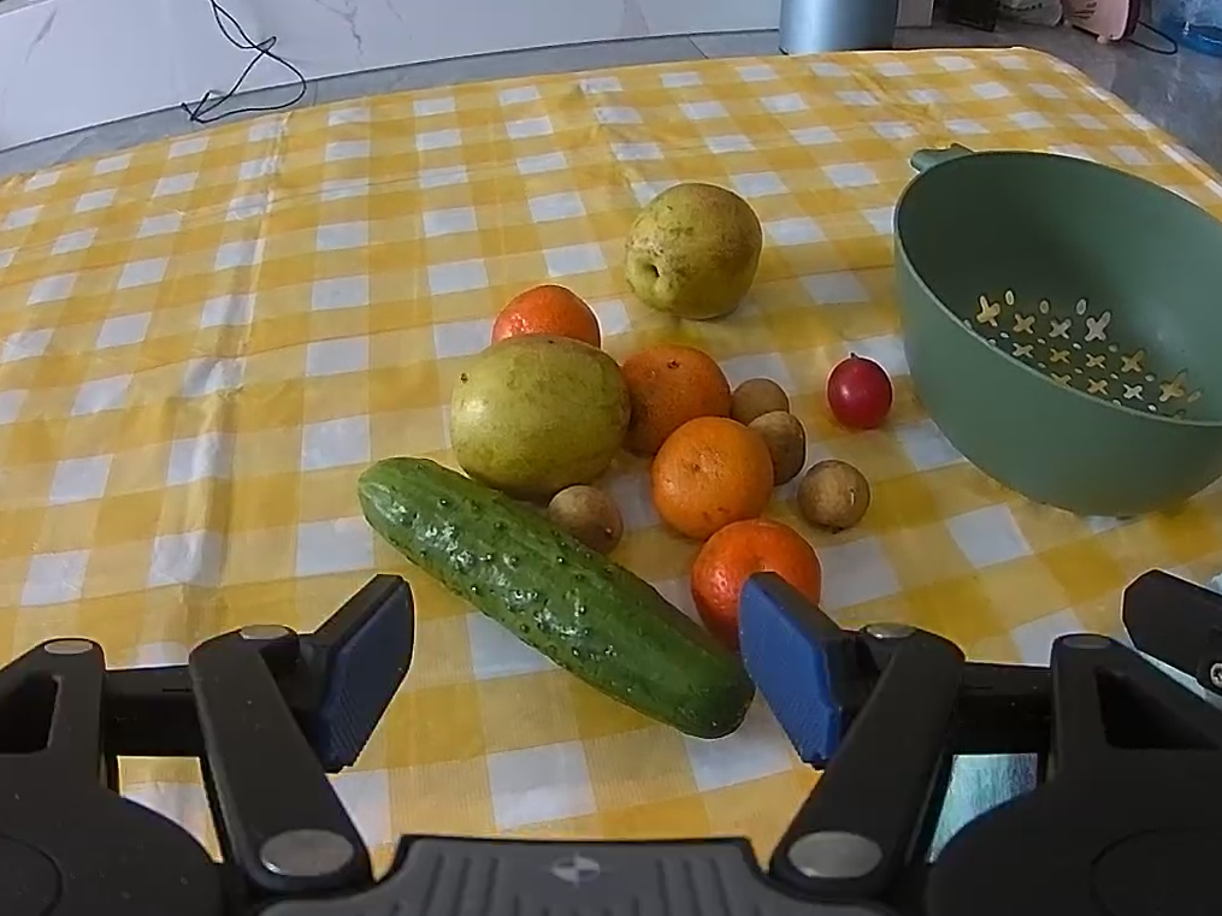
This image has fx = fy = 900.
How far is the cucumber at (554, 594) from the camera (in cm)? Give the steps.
True size ≈ 3.6 cm
Edge pixels: (522, 640), (587, 548)
Size in the image = √((587 - 522)² + (640 - 548)²) = 113 px
Depth = focal length · true size / size in the image = 900 · 3.6 / 113 = 28.7 cm
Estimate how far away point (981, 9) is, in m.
1.896
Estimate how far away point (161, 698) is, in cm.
8.7
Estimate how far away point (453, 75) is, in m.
1.696
